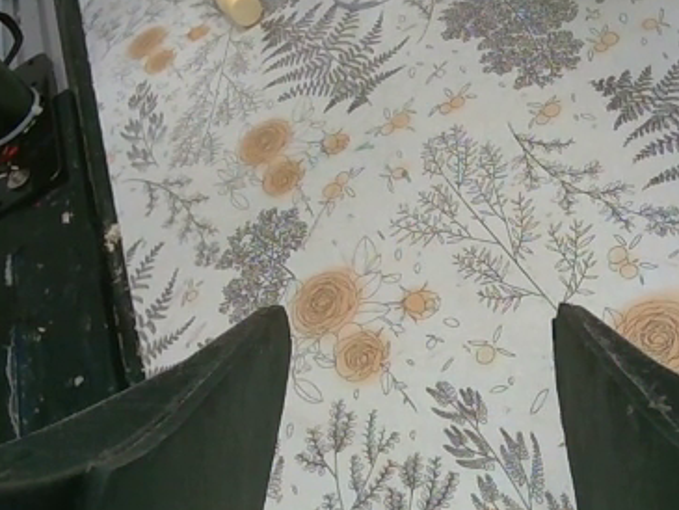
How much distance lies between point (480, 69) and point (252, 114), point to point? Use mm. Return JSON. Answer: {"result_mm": 166}
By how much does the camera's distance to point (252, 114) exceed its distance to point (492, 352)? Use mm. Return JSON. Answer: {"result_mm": 184}
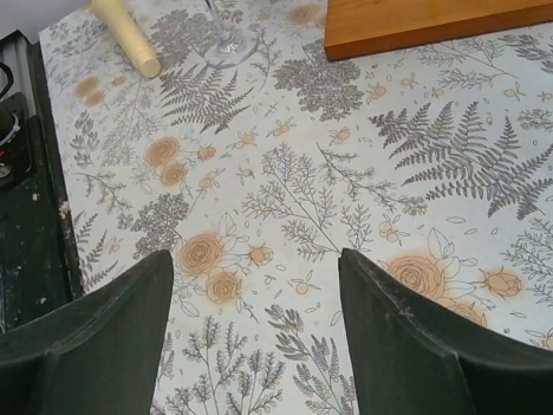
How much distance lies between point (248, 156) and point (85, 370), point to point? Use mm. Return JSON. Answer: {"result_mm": 370}
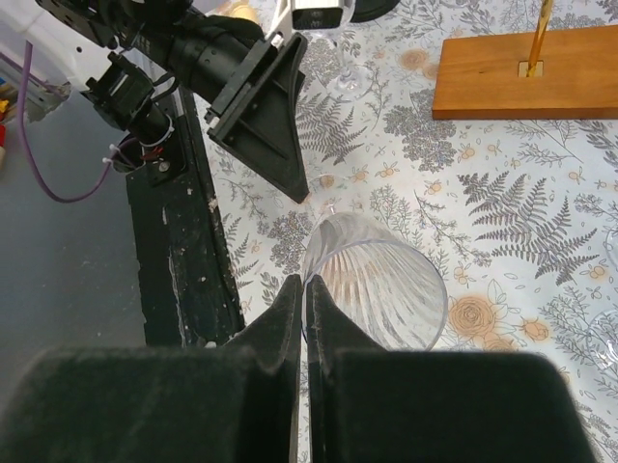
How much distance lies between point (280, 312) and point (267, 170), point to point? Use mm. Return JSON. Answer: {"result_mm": 205}
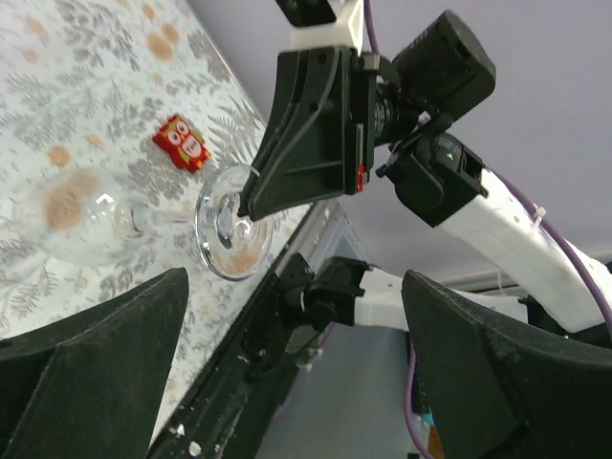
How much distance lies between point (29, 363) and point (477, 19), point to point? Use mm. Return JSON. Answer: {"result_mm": 608}
